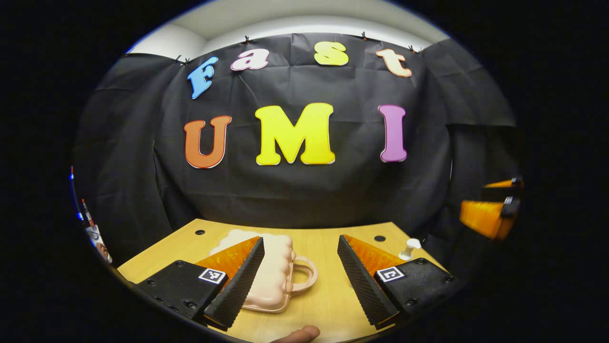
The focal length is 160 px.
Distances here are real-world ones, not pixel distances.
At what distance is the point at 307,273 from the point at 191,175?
740 mm

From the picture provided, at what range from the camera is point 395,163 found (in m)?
0.599

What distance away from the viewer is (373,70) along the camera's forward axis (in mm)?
550

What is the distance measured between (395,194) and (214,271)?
75.8 cm

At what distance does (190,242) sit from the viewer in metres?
0.435

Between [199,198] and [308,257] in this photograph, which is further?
[199,198]

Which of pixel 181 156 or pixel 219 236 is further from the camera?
pixel 181 156

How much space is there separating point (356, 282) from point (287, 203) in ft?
1.907

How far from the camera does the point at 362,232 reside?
56.3cm

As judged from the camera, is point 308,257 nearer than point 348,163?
Yes

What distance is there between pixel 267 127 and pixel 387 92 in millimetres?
615

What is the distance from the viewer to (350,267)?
9.4 centimetres

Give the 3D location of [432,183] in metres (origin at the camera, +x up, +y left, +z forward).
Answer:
(-0.060, -0.665, 0.570)

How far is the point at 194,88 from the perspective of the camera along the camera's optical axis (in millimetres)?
590

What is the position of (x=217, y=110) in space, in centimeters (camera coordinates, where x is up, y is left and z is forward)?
(36.5, 44.1, 61.5)

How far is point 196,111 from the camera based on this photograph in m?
0.613

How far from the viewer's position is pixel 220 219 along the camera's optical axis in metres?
0.661
